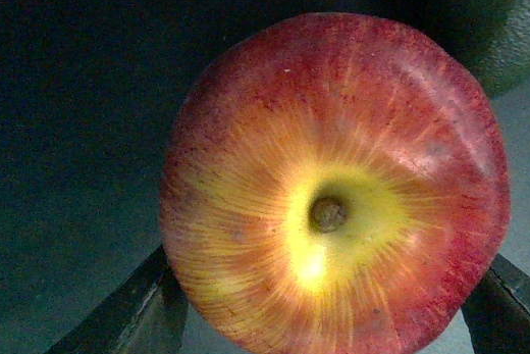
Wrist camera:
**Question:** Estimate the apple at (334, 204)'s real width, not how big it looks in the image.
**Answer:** The apple at (334, 204): about 6.3cm.

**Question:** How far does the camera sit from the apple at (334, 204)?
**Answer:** It's about 7.2cm away.

